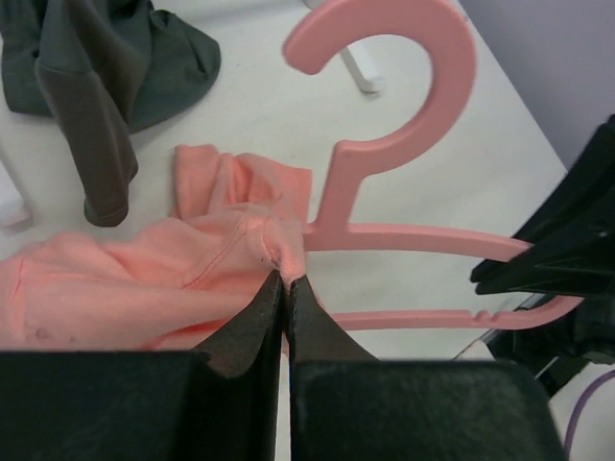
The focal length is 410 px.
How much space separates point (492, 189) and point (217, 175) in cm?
43.2

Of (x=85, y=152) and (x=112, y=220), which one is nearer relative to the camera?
(x=85, y=152)

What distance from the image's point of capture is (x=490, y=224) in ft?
2.034

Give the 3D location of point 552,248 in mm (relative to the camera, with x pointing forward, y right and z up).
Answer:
(244, 148, -11)

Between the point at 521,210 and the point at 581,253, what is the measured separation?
447 mm

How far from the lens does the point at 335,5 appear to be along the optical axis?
13.1cm

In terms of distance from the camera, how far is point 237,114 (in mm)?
532

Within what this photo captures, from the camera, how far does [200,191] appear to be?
1.518 feet

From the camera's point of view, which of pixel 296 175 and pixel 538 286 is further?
pixel 296 175

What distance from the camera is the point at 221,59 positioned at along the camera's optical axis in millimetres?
547

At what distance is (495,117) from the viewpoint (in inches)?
27.13

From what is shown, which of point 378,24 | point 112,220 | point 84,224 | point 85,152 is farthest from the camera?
point 84,224

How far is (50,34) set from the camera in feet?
0.776

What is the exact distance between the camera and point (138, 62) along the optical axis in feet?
1.255

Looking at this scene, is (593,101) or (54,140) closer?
(54,140)

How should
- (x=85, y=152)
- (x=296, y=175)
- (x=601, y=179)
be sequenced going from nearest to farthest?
(x=601, y=179), (x=85, y=152), (x=296, y=175)

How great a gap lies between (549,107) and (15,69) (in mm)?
813

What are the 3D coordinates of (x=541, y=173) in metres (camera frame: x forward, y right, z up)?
(0.688, 0.399, 0.097)

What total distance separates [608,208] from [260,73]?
0.457 m

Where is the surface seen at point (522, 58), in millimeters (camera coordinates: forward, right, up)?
(735, 393, 315)

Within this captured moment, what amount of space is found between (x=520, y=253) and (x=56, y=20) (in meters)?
0.312

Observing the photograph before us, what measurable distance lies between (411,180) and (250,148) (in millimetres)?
239

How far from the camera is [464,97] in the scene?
159mm
